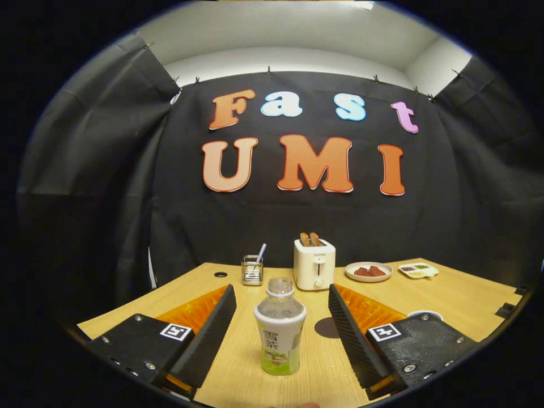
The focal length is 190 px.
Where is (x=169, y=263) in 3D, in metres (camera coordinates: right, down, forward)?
(-0.548, 0.347, 0.825)

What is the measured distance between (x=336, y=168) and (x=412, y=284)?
643 mm

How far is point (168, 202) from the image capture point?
0.879m

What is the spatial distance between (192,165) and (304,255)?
0.751m

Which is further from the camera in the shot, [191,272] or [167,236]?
[167,236]

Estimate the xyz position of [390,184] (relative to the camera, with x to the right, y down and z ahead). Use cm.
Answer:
(57.9, -11.8, 78.0)

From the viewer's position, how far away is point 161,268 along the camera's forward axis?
81.0cm

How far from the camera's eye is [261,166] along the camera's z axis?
0.842m

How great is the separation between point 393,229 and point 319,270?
0.532 metres

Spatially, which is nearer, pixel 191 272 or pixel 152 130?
pixel 191 272

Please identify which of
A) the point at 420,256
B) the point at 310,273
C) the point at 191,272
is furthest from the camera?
the point at 420,256

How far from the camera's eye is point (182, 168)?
89.8 cm

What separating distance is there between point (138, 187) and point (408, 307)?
1194mm

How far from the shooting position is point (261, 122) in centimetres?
89.1

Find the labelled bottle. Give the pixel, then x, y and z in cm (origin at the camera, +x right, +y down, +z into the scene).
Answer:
[280,335], at (0.6, 17.0, 15.8)

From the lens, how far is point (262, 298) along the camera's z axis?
17.79 inches

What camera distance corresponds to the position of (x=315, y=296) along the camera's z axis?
16.65 inches

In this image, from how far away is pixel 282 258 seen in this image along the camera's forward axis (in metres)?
0.799
